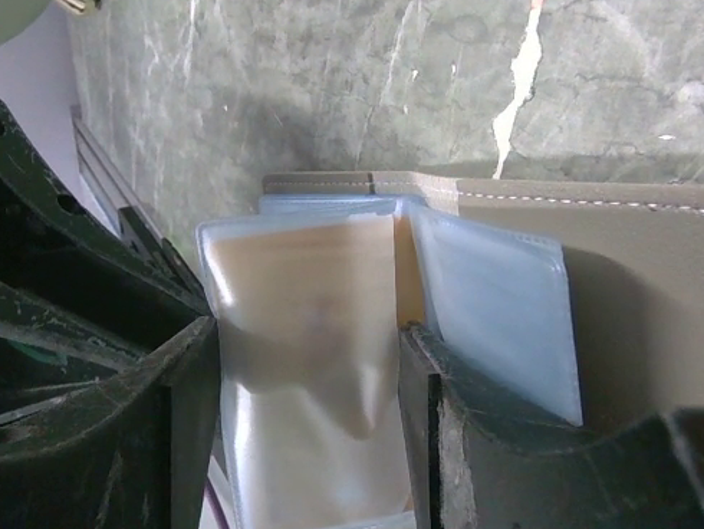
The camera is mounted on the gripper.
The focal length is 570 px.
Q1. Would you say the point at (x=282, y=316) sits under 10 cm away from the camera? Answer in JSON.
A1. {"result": false}

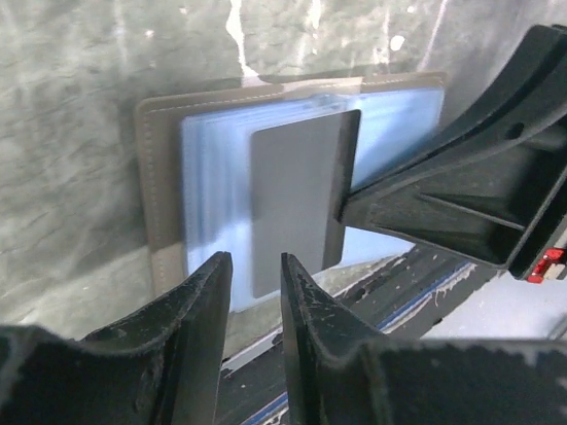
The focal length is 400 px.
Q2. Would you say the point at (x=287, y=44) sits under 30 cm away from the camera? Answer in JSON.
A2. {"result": true}

